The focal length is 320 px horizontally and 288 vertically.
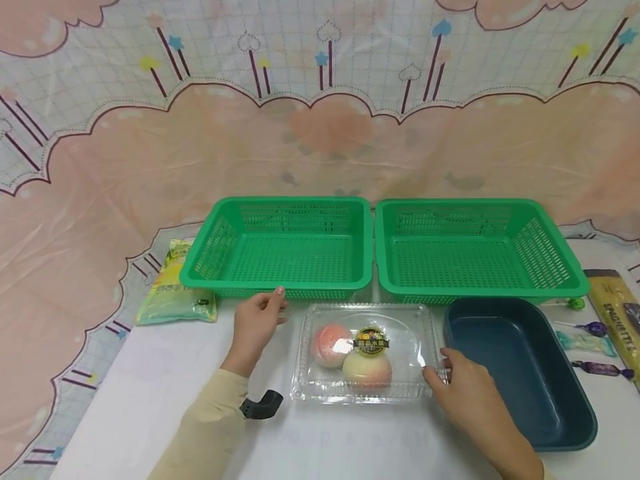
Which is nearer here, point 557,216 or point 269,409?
point 269,409

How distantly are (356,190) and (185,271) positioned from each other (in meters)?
0.379

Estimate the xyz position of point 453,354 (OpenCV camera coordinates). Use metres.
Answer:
(0.189, 0.179, 0.438)

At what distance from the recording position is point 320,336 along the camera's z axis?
51.5 cm

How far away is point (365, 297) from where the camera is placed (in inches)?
25.32

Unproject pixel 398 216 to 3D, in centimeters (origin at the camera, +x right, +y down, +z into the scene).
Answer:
(18.1, -6.0, 72.0)

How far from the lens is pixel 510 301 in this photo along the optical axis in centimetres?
58.8

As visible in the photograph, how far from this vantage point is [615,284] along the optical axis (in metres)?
0.569

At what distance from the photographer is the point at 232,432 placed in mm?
406

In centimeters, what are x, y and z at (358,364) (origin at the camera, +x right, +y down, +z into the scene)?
(5.8, 20.8, 47.8)

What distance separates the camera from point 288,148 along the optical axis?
61.9cm

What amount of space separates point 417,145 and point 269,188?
33.0cm

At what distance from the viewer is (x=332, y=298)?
25.11 inches

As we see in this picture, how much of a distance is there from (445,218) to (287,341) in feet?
1.454

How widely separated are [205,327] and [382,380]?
33.9 centimetres

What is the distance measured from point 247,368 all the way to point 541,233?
0.602 metres

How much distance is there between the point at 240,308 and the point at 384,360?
0.795 feet

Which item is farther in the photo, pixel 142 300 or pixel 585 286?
pixel 142 300

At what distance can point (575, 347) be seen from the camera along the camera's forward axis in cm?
52.0

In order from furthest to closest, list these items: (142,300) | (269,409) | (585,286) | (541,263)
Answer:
(142,300), (541,263), (585,286), (269,409)

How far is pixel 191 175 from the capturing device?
2.181 ft

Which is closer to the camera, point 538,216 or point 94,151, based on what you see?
point 94,151

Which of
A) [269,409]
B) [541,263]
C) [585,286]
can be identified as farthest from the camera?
[541,263]
